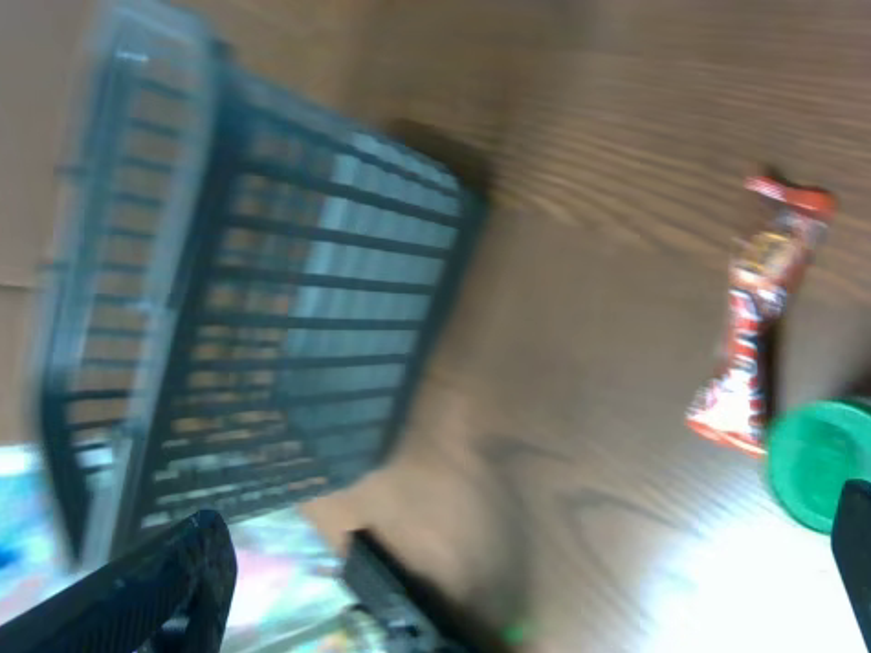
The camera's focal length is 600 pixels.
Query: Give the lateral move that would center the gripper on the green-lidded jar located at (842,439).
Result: Probably 6.0in to the right.
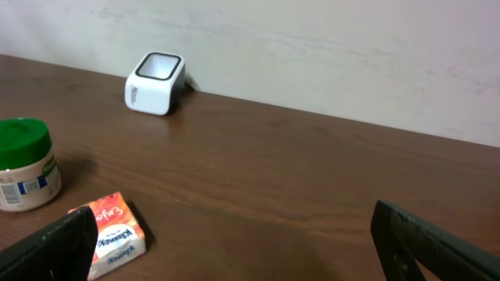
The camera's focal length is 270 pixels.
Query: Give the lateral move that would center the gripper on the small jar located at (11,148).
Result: Probably 8.1in to the left.
